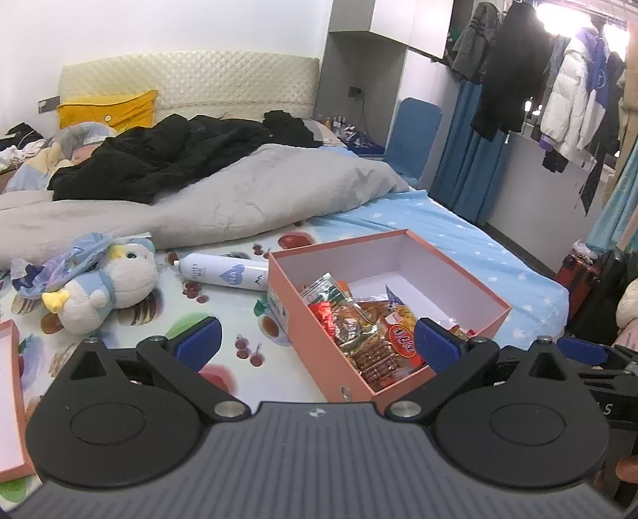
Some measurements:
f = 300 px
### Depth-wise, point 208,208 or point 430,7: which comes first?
point 208,208

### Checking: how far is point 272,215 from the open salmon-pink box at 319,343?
0.424 m

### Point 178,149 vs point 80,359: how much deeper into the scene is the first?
0.762 m

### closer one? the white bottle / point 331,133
the white bottle

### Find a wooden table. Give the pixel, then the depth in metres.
can't see any wooden table

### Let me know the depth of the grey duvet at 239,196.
0.766 m

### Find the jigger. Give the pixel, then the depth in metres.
not in this picture

